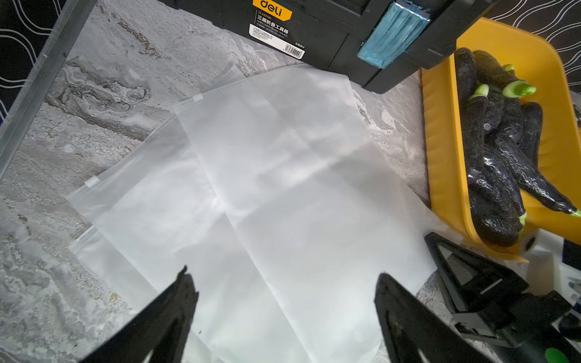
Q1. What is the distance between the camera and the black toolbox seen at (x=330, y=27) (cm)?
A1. The depth is 24.5 cm.

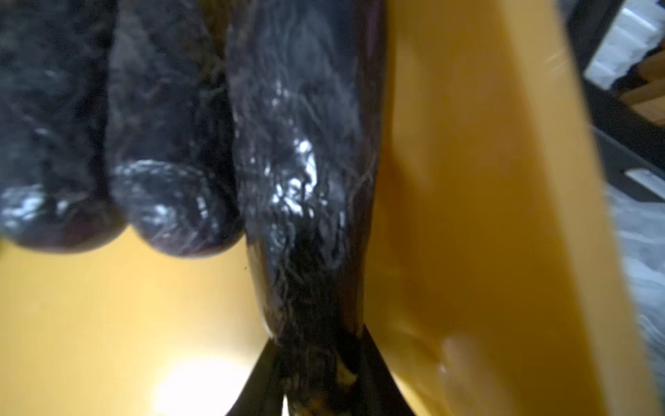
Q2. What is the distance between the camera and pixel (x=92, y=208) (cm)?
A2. The depth is 6.0 cm.

